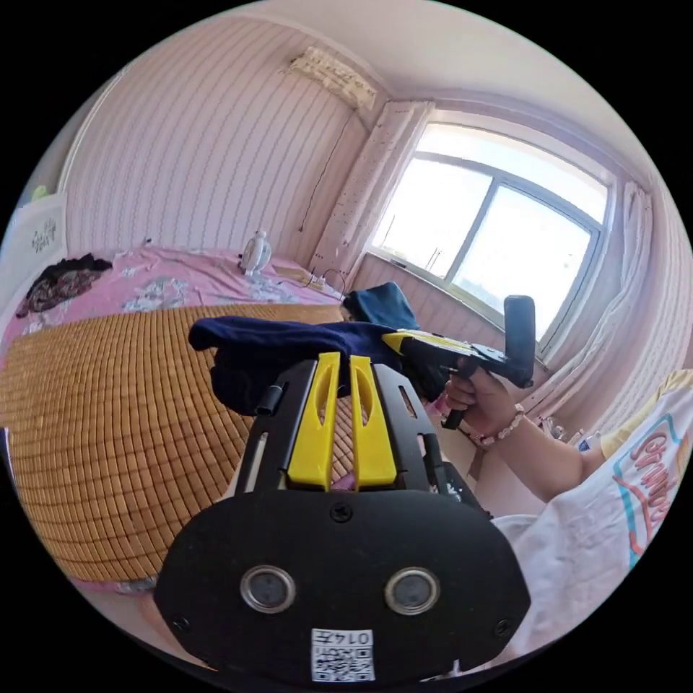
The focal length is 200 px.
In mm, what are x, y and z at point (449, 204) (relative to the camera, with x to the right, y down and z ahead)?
(1137, -1668, 1751)

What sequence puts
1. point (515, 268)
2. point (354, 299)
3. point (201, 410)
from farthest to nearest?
point (515, 268) → point (354, 299) → point (201, 410)

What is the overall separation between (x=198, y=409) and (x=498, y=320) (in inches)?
88.62

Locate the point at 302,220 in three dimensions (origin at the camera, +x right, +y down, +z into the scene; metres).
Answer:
(-0.594, -1.742, 2.300)

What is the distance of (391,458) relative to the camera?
6.7 cm

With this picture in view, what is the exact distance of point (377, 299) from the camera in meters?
0.941

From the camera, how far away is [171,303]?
78.8 cm

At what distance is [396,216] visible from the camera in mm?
2165

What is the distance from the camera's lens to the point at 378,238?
228.1 cm

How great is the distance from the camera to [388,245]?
90.61 inches

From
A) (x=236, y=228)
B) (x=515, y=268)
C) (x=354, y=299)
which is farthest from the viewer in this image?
(x=236, y=228)

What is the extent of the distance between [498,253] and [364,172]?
1890 mm

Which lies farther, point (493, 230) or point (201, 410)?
point (493, 230)

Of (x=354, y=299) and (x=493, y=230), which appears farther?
(x=493, y=230)

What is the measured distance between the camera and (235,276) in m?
1.353

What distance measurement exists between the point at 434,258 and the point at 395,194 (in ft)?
3.163

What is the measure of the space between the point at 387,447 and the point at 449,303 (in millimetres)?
2112

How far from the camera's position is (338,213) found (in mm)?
2365

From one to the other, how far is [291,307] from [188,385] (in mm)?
864

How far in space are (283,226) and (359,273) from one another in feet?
3.763

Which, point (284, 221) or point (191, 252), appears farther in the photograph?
point (284, 221)

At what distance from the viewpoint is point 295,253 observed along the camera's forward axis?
257.3 cm

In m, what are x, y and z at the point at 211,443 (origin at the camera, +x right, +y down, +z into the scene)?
(-0.347, 0.228, 0.416)
